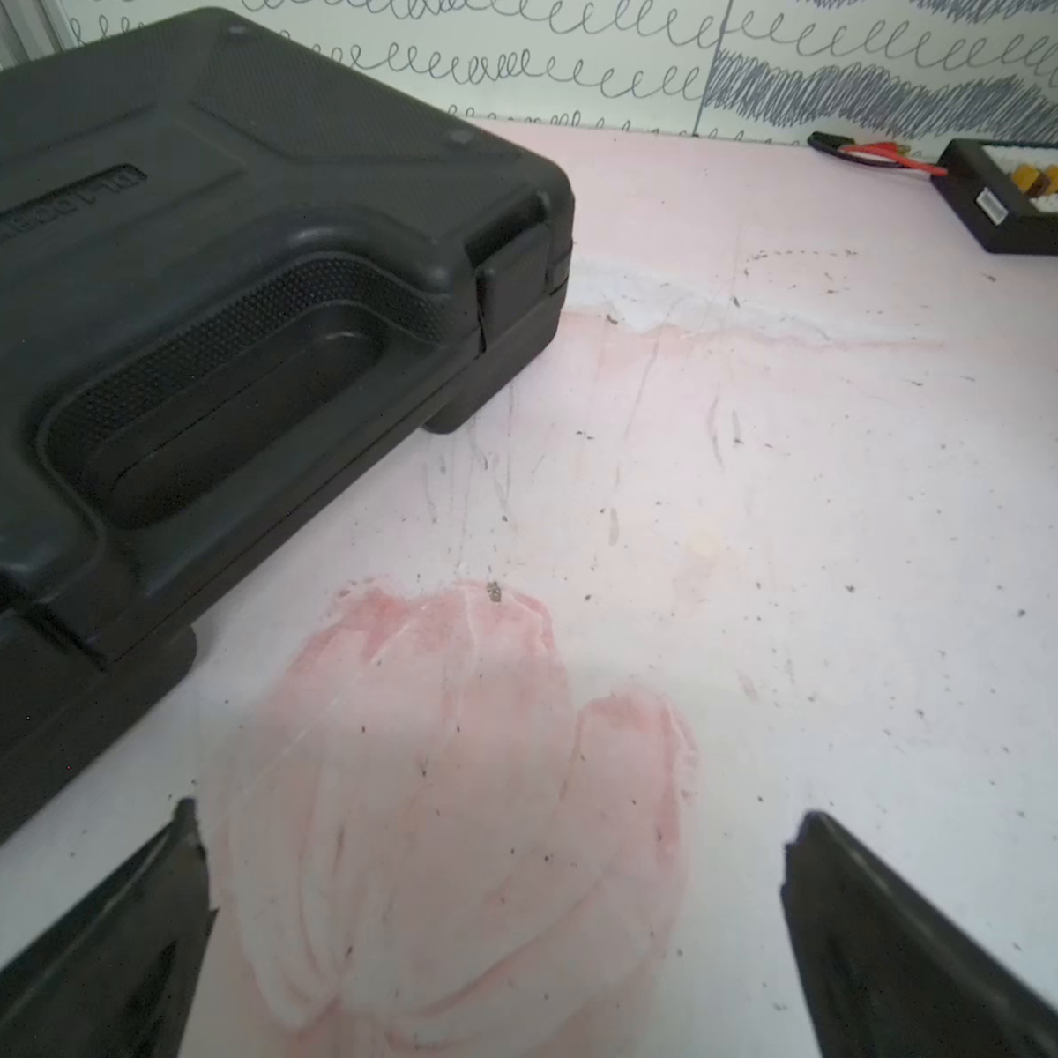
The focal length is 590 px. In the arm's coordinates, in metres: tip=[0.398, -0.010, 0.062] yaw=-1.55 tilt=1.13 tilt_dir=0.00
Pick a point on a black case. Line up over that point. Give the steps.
Black case: pixel (61, 317)
Going straight down, the gripper lands at: (490, 897)
Offset right in the image ≈ -0.100 m
Offset up in the image ≈ 0.096 m
Image right, in the arm's axes = (cos(yaw), sin(yaw)) = (cos(-1.55), sin(-1.55)) = (0.021, -1.000)
Image up, in the arm's axes = (-sin(yaw), cos(yaw)) = (1.000, 0.021)
Move = offset right * image right + offset up * image up = -0.100 * (0.021, -1.000) + 0.096 * (1.000, 0.021) = (0.094, 0.102) m
New position = tip + move = (0.398, -0.010) + (0.094, 0.102) = (0.492, 0.092) m
Distance to move = sqrt(0.094^2 + 0.102^2) = 0.139 m
Lined up to begin with (within 0.02 m)? 0.139 >= 0.02, so no
